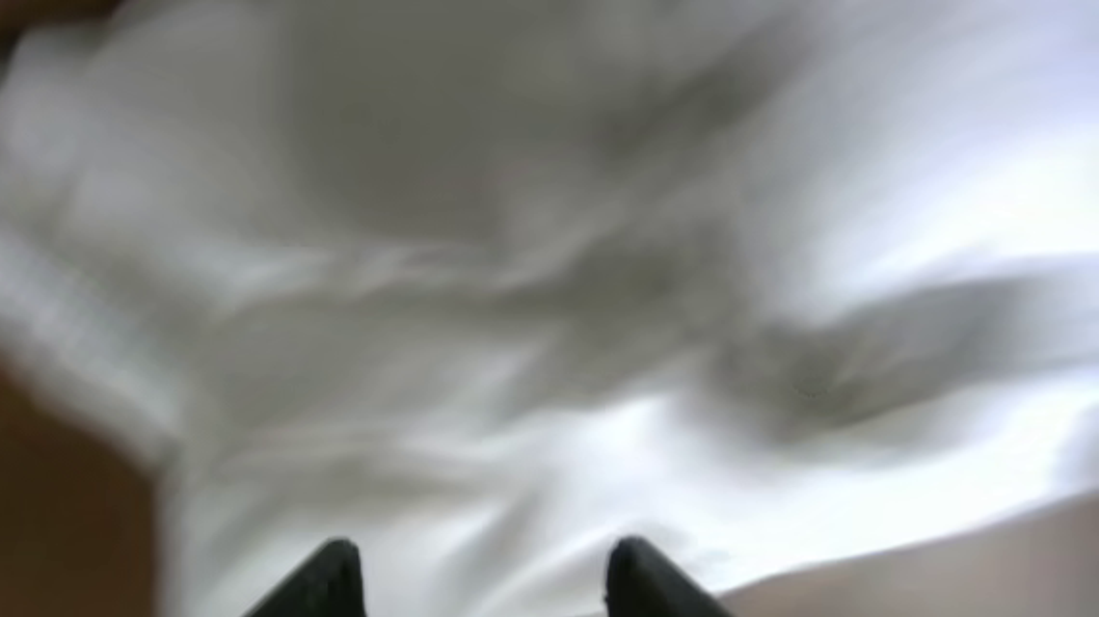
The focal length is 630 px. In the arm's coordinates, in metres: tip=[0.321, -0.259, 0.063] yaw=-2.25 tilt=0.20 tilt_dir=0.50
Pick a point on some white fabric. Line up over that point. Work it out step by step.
White fabric: pixel (513, 280)
Spot straight below the gripper: (534, 379)
Gap right in the image ≈ -0.007 m
Gap up in the image ≈ 0.026 m
Image right, in the arm's axes = (cos(yaw), sin(yaw)) = (cos(-2.25), sin(-2.25)) = (-0.628, -0.778)
Image up, in the arm's axes = (-sin(yaw), cos(yaw)) = (0.778, -0.628)
Move = gap right × image right + gap up × image up = -0.007 × (-0.628, -0.778) + 0.026 × (0.778, -0.628) = (0.025, -0.011) m
Target = tip + move = (0.321, -0.259) + (0.025, -0.011) = (0.346, -0.270) m
Distance to move = √(0.025² + (-0.011)²) = 0.027 m
Lined up before moving (within 0.02 m)? 0.027 ≥ 0.02, so no
